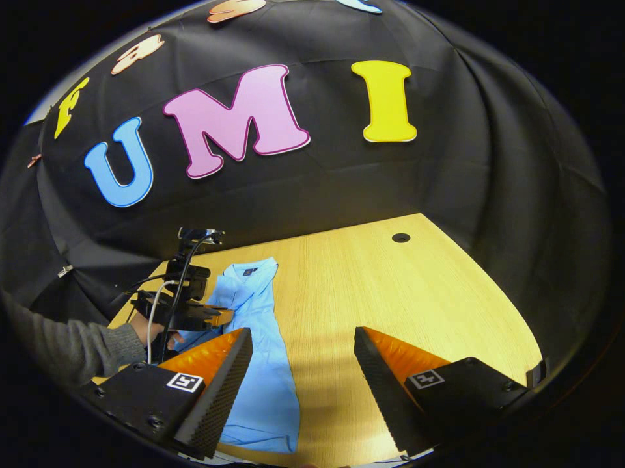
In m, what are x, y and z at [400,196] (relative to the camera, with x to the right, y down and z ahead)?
(0.290, -0.140, 0.632)

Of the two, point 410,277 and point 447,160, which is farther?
point 447,160

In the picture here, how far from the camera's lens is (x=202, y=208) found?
625 mm

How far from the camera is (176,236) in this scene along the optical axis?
0.688 m

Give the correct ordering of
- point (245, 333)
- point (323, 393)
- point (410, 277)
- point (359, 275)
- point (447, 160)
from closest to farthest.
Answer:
point (245, 333), point (323, 393), point (410, 277), point (359, 275), point (447, 160)

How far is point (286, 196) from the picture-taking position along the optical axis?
622 mm

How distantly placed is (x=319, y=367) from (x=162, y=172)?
73.0cm

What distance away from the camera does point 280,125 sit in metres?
0.481

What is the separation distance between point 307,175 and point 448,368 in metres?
0.587

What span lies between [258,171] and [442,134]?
0.585m

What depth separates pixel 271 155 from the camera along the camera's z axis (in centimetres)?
53.6

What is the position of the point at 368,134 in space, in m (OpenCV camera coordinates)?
(0.159, -0.311, 0.503)

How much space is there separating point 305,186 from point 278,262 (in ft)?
0.882

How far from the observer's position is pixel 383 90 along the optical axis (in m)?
0.408

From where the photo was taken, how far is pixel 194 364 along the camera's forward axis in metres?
0.080

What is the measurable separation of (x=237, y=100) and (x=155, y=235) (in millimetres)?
658

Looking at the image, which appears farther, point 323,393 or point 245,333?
point 323,393

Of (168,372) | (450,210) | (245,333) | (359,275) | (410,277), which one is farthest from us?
(450,210)

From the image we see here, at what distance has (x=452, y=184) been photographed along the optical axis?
0.592m

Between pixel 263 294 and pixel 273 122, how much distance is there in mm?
507

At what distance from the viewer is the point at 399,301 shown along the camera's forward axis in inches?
14.47

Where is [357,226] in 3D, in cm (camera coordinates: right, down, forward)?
(15.2, -2.9, 69.7)

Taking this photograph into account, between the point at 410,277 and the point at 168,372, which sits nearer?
the point at 168,372
